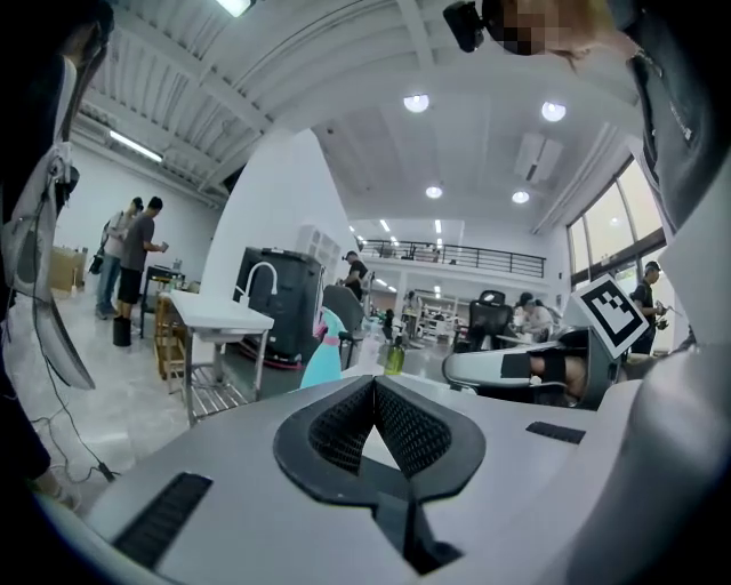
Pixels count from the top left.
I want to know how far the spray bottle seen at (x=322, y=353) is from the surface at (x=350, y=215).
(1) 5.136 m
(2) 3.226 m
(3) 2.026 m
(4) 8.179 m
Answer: (4)
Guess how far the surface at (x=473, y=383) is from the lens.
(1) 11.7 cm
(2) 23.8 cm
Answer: (1)
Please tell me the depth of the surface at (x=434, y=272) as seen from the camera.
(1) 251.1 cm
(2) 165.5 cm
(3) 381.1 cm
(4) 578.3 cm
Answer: (4)
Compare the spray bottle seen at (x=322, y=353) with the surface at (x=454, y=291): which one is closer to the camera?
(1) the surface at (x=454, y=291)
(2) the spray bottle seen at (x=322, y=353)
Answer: (2)
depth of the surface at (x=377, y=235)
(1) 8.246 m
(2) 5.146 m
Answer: (1)
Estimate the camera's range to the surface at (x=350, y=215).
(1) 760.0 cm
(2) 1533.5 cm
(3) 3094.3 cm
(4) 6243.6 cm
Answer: (1)
